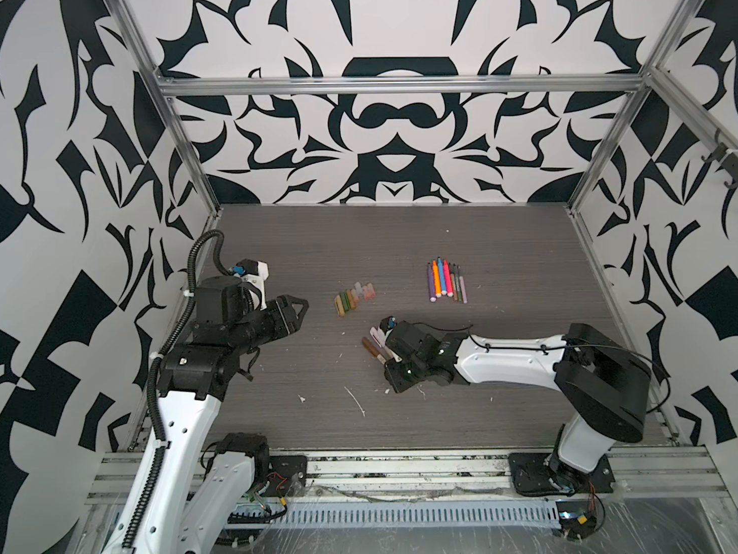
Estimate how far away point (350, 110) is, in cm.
102.4
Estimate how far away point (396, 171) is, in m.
1.181
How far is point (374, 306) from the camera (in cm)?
100.4
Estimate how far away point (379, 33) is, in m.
0.873
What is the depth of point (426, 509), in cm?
72.0
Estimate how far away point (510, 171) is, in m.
1.181
